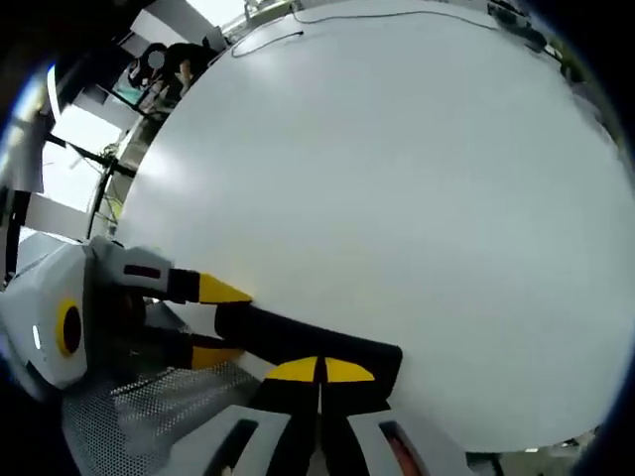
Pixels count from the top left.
Depth of the remote at x=298, y=342 from the viewer?
=> 132 millimeters.
How far is the spot at pixel x=296, y=322 located from the remote at x=298, y=342?
=> About 14 millimeters, straight-line.
Please tell me the depth of the spot at pixel x=194, y=154 as seen from the camera.
=> Roughly 263 millimeters from the viewpoint.
